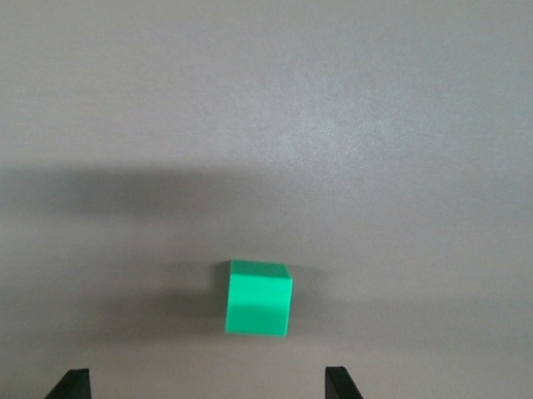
Edge to edge, the green cube spans thirty-five millimetres.
The picture puts the green cube at a depth of two hundred twenty-three millimetres.
